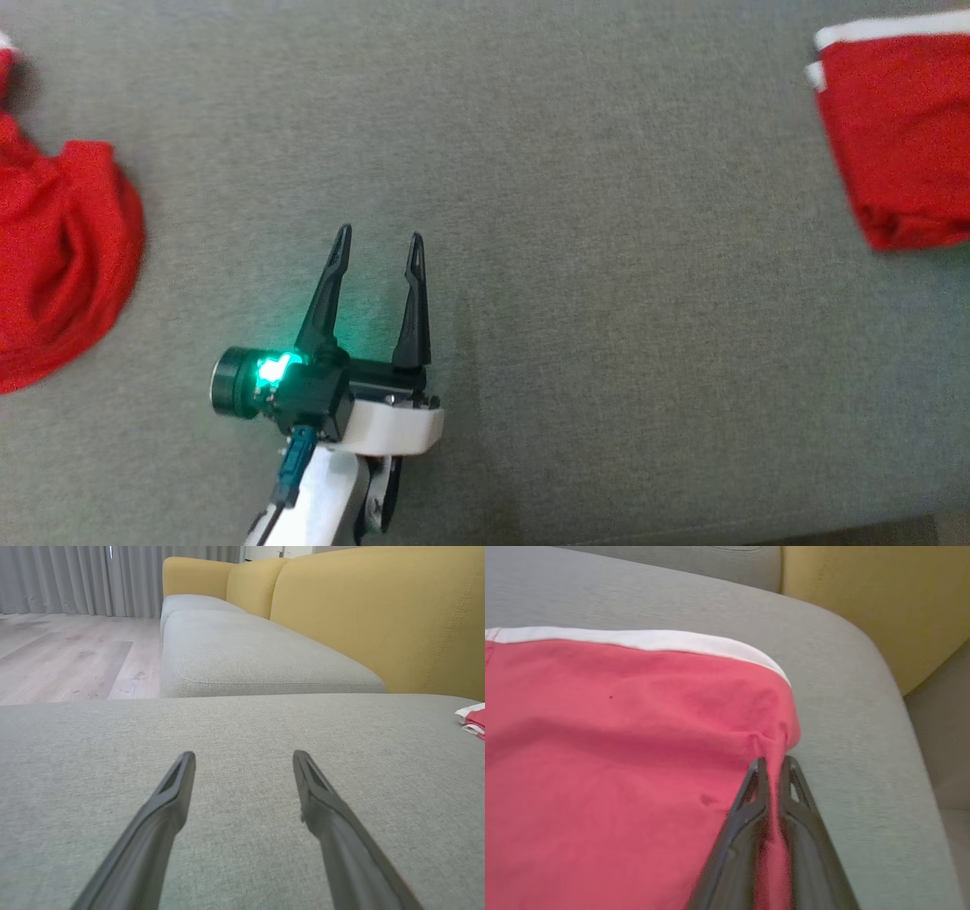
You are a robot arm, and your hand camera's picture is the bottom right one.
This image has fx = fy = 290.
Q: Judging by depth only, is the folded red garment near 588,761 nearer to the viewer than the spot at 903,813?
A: Yep
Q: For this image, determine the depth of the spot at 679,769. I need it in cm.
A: 14.6 centimeters
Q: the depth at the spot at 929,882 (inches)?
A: 6.5 inches
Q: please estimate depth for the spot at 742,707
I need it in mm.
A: 153 millimeters
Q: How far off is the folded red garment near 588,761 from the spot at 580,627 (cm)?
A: 12.8 centimeters
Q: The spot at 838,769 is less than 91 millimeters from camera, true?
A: Nope
